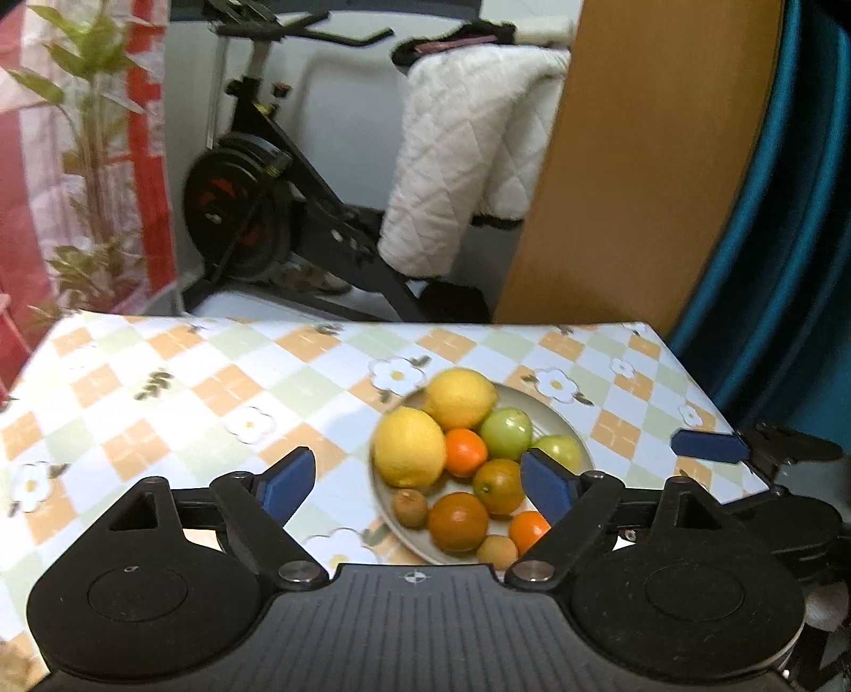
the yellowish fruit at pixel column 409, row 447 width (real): 2.1 inches
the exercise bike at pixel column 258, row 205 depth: 40.8 inches
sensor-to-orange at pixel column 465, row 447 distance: 12.1 inches
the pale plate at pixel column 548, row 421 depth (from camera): 14.4 inches
